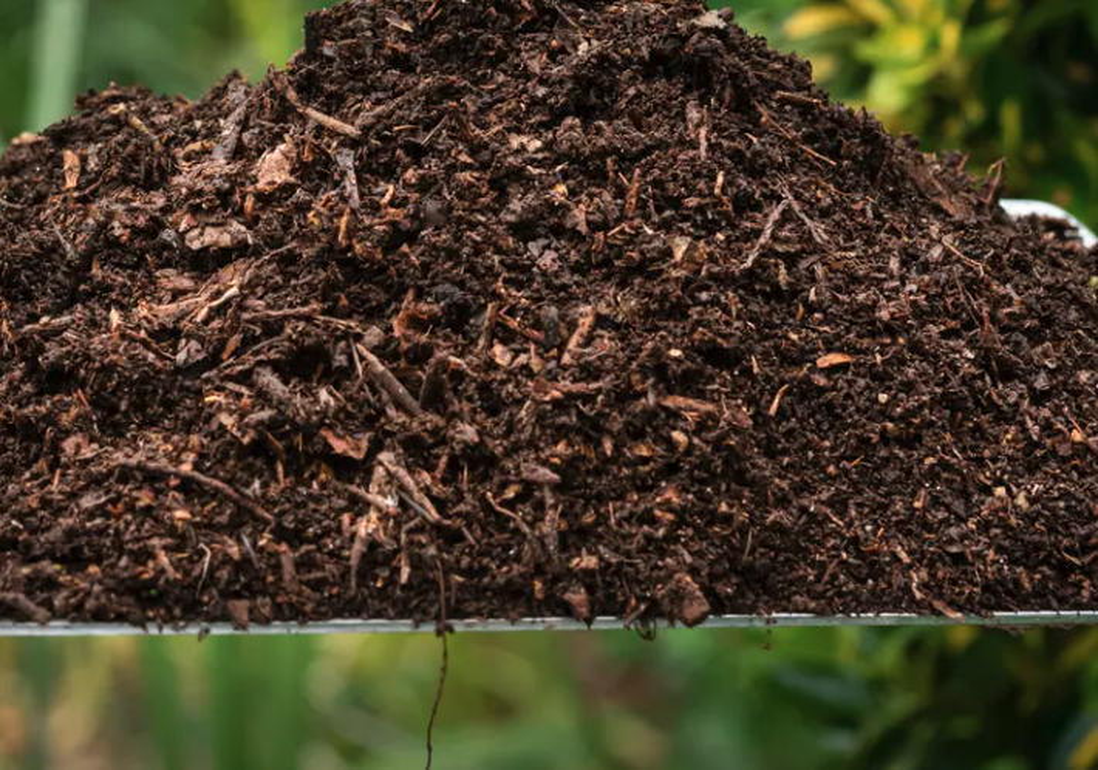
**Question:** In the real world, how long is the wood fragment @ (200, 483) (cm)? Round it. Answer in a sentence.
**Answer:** The real-world length of the wood fragment @ (200, 483) comes to approximately 4 cm.

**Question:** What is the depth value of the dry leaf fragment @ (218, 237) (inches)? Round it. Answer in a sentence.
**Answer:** The z-distance from the camera to the dry leaf fragment @ (218, 237) is 17 in.

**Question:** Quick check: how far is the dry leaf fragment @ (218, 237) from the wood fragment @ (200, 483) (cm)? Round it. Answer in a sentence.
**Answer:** The dry leaf fragment @ (218, 237) and the wood fragment @ (200, 483) are 7 cm apart.

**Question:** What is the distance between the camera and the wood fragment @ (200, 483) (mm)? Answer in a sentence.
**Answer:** The camera sees the wood fragment @ (200, 483) at a depth of 404 mm.

